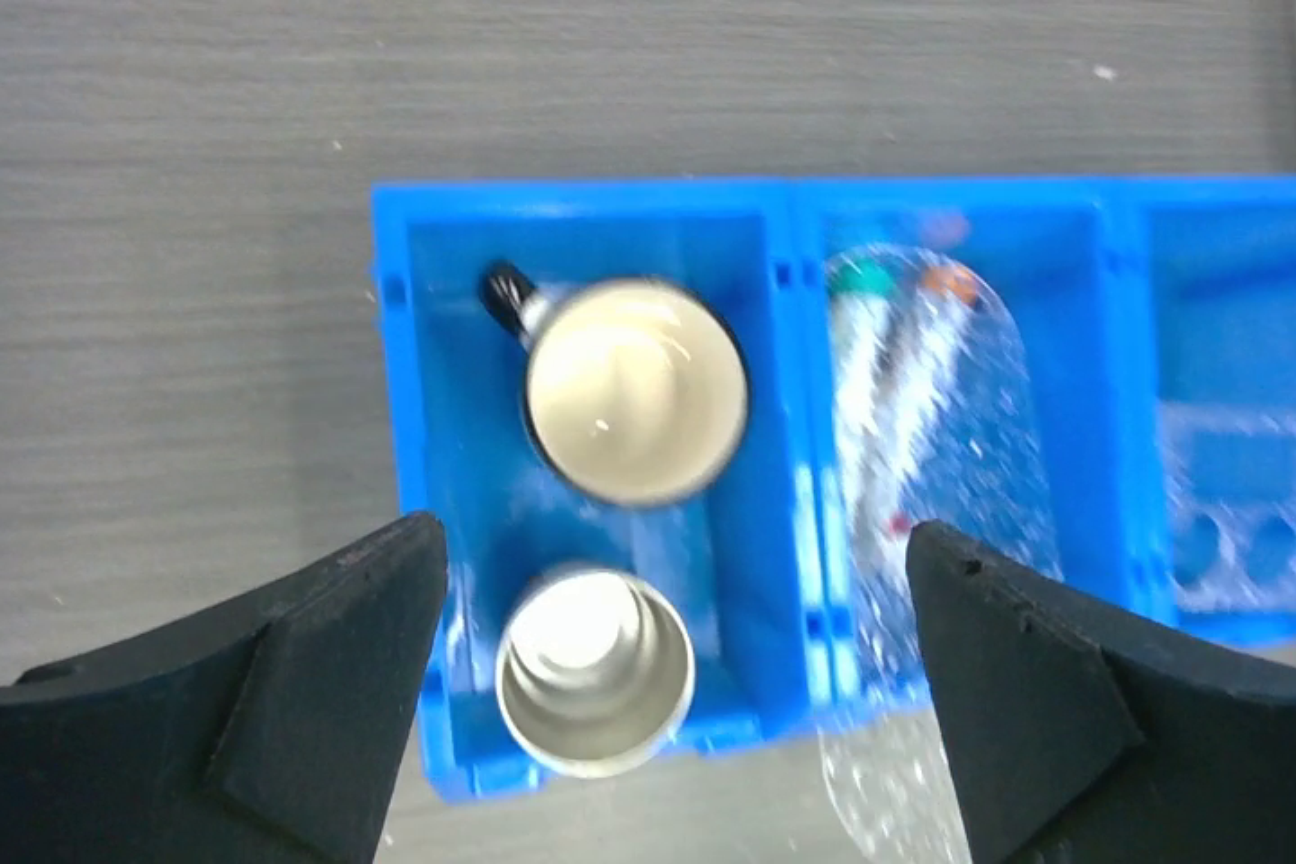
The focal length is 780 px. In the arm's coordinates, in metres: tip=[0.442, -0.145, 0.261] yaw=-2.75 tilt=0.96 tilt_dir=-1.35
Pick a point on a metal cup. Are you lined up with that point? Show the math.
Metal cup: pixel (594, 652)
Going straight down, the gripper lands at: (568, 503)
Offset right in the picture ≈ 0.010 m
Offset up in the picture ≈ -0.067 m
Picture right, in the arm's axes = (cos(yaw), sin(yaw)) = (cos(-2.75), sin(-2.75)) = (-0.924, -0.382)
Picture up, in the arm's axes = (-sin(yaw), cos(yaw)) = (0.382, -0.924)
Move = offset right × picture right + offset up × picture up = 0.010 × (-0.924, -0.382) + (-0.067) × (0.382, -0.924) = (-0.035, 0.058) m
Goal = tip + move = (0.442, -0.145) + (-0.035, 0.058) = (0.407, -0.087) m
Distance to move = √((-0.035)² + 0.058²) = 0.068 m
Lined up (within 0.02 m)? 0.068 ≥ 0.02, so no
